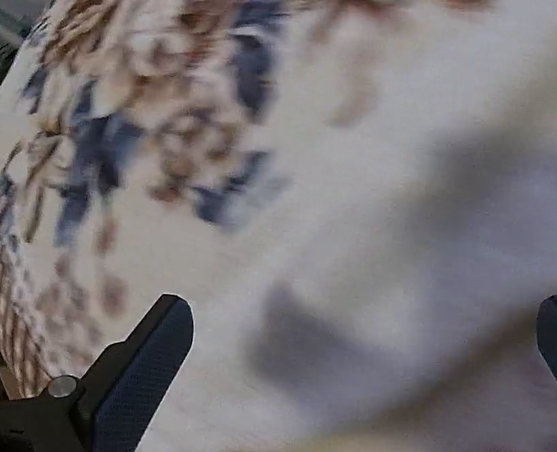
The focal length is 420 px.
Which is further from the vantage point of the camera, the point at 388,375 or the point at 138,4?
the point at 138,4

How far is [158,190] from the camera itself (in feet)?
0.74

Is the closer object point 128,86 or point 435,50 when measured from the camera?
point 435,50

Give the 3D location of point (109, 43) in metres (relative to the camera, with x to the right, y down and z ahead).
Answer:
(-0.145, -0.141, 0.298)

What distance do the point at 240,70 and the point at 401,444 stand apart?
195 millimetres

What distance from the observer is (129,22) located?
289 millimetres

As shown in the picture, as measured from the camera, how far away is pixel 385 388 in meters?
0.15

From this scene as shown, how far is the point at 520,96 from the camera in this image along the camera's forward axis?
139mm

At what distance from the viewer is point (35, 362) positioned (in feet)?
0.89

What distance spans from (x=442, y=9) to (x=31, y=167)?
344mm

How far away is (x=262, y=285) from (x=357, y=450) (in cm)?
8.0

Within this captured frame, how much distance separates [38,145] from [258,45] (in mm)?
238

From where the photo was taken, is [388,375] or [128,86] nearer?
[388,375]

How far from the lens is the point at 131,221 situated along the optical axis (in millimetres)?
232

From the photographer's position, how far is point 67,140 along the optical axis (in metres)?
0.29

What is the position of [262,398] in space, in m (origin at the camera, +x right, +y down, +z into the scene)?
(-0.009, 0.074, 0.169)

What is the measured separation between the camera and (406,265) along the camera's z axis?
151 mm

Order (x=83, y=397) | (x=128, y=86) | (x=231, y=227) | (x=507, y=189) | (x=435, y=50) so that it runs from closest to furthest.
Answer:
(x=83, y=397)
(x=507, y=189)
(x=435, y=50)
(x=231, y=227)
(x=128, y=86)

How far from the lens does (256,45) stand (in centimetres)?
21.2

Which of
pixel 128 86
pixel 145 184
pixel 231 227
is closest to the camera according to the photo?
pixel 231 227

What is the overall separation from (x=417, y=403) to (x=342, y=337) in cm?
3.9

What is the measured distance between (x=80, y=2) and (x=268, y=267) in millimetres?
380

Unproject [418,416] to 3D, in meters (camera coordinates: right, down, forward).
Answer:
(0.049, 0.074, 0.139)
